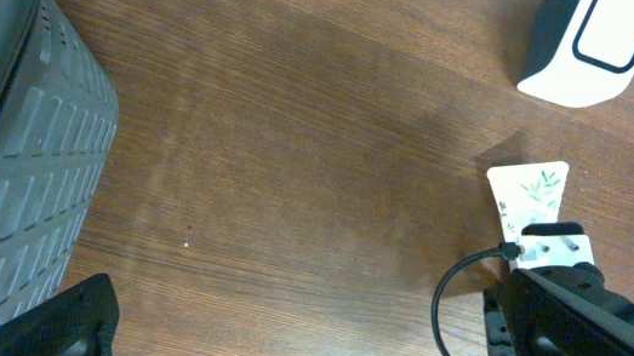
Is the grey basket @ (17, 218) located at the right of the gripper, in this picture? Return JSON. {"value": false}
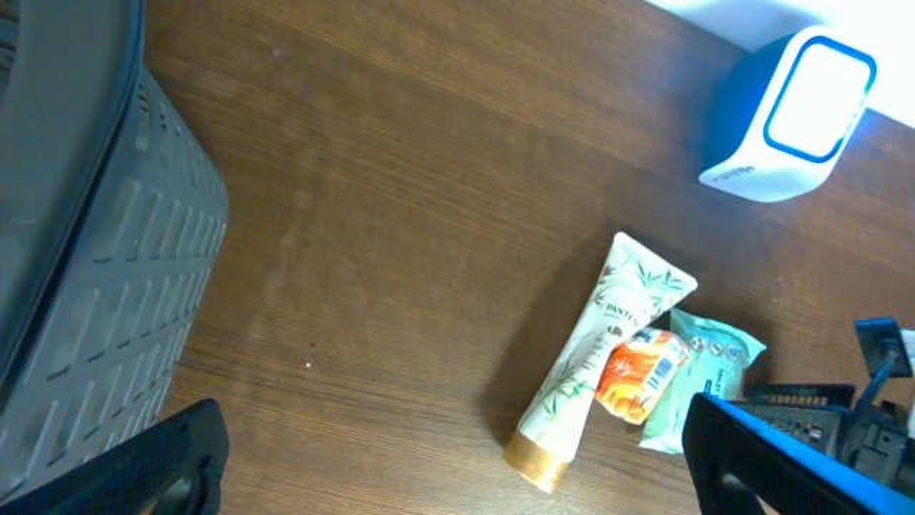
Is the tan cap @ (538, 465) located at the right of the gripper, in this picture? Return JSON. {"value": true}
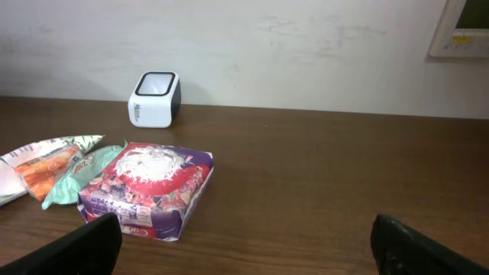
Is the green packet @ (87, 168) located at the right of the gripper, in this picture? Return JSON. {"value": false}
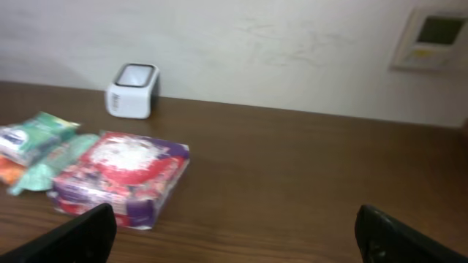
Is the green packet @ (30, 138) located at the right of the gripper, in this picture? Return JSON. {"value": false}
